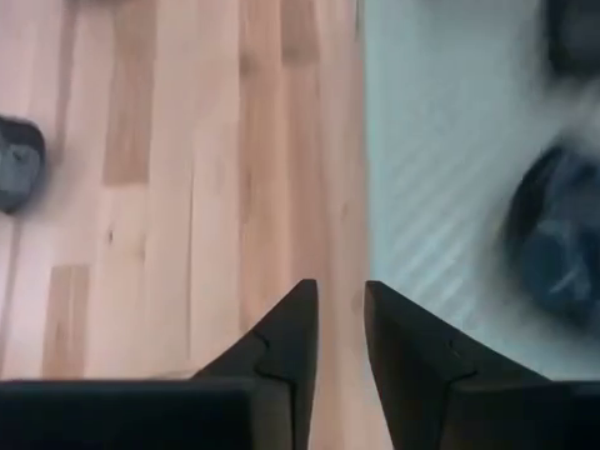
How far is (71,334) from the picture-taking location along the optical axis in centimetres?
35.6

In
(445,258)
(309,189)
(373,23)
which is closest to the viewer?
(445,258)

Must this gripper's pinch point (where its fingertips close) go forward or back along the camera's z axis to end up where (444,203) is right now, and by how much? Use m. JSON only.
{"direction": "forward", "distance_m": 0.107}

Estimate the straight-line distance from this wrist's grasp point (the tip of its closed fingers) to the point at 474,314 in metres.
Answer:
0.12

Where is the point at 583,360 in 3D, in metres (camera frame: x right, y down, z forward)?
(0.134, 0.064, 0.190)

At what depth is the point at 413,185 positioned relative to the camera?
0.722 ft

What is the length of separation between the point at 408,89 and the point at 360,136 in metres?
0.14

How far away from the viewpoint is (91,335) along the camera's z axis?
35.4cm

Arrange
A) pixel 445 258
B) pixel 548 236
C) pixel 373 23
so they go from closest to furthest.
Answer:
1. pixel 548 236
2. pixel 445 258
3. pixel 373 23

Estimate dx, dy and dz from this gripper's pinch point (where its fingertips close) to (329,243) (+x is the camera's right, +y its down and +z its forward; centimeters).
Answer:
(1.4, -0.3, 24.5)

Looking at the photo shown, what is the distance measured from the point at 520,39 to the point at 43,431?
0.917 feet

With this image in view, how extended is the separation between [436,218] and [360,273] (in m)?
0.14

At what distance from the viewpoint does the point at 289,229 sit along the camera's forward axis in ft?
1.18

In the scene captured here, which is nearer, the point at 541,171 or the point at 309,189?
the point at 541,171

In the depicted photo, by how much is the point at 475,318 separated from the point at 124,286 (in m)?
0.29

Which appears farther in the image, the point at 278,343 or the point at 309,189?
the point at 309,189

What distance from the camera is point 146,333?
0.35 metres

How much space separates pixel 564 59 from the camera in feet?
0.74

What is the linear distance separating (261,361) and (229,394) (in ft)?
0.10

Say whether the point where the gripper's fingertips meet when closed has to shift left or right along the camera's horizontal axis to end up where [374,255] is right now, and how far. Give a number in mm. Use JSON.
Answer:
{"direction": "right", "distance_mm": 28}

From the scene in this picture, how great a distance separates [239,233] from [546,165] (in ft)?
0.79

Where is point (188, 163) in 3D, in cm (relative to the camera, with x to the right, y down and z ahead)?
(-10.6, -5.8, 38.6)

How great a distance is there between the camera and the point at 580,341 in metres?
0.19

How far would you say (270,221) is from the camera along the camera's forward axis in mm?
364

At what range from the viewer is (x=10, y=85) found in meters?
0.43

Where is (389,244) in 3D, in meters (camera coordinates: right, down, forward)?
(0.047, 0.010, 0.214)

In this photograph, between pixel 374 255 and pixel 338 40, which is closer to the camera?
pixel 374 255
